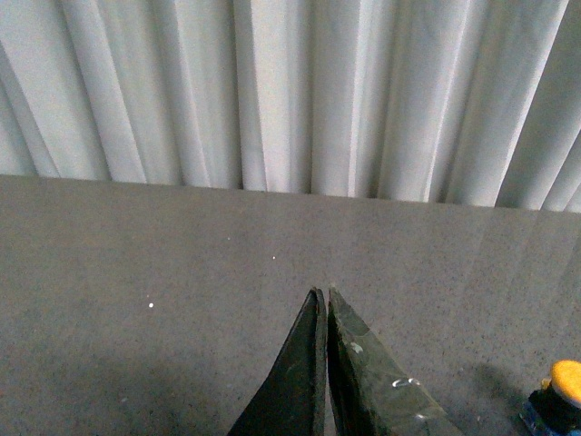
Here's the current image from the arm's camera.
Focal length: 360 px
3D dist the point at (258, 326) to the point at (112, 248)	284 mm
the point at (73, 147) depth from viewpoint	716 mm
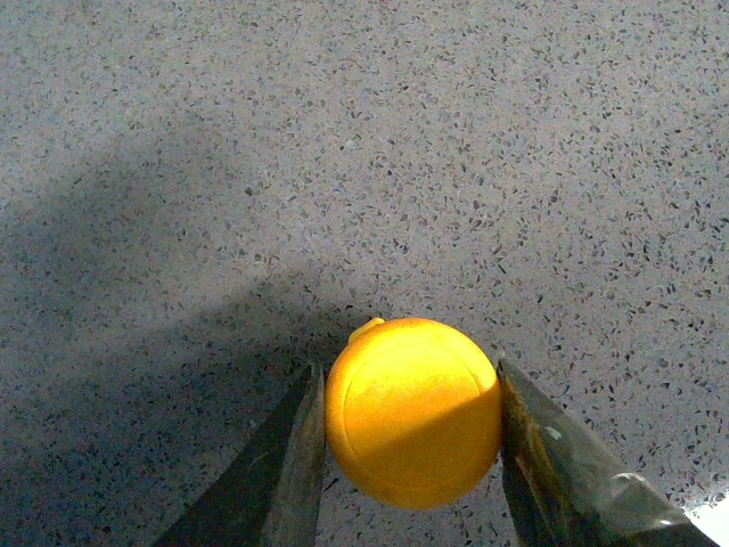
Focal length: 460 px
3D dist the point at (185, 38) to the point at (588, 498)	241 mm
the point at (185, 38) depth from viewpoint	215 mm
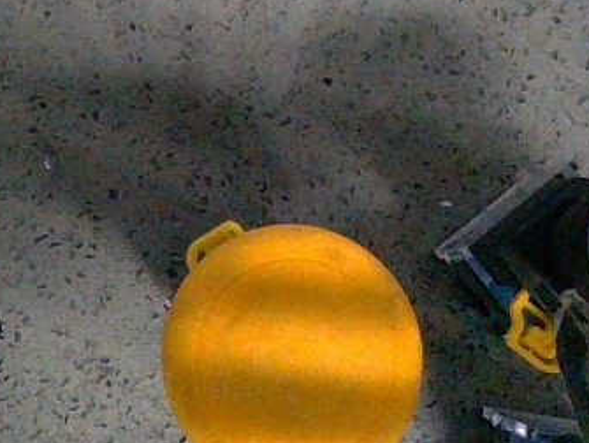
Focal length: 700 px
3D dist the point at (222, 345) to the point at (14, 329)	91 mm
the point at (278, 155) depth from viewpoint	183 mm
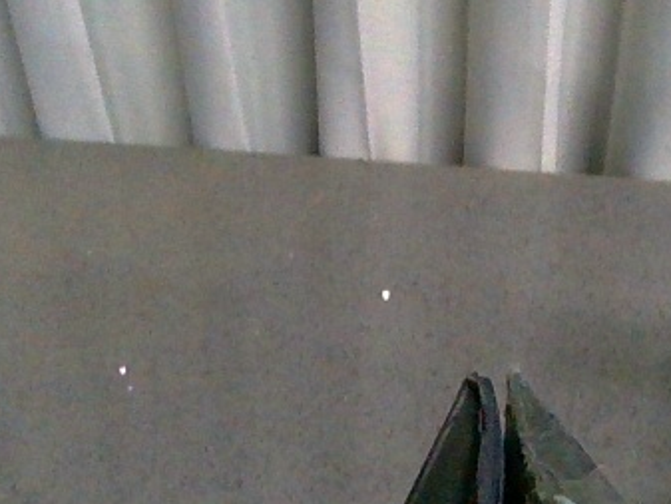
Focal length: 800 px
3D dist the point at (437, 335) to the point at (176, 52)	386 mm
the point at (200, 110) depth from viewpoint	755 mm
